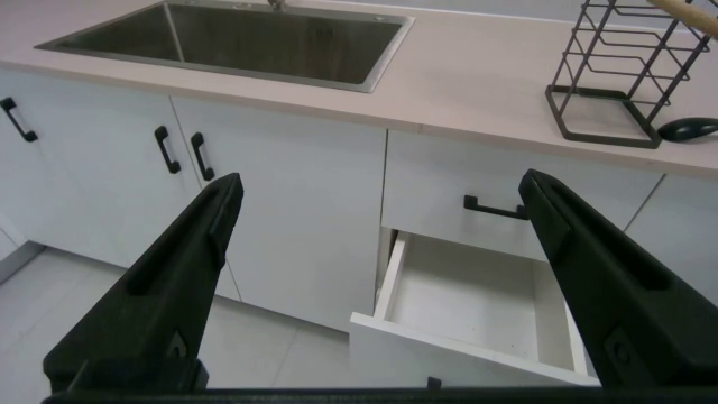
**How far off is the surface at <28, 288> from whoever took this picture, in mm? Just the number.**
1148

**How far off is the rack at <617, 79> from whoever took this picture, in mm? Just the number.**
665

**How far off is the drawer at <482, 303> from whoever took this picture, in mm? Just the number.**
770

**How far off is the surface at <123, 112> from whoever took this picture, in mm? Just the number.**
677

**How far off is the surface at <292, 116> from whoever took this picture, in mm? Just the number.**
579

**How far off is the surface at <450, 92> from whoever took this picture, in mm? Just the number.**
595

